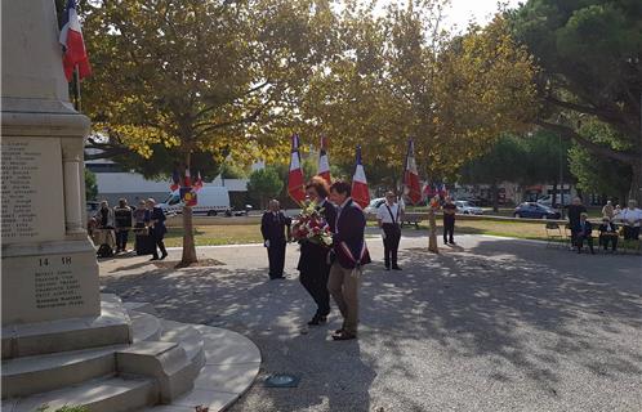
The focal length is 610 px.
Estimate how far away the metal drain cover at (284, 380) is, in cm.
575.4
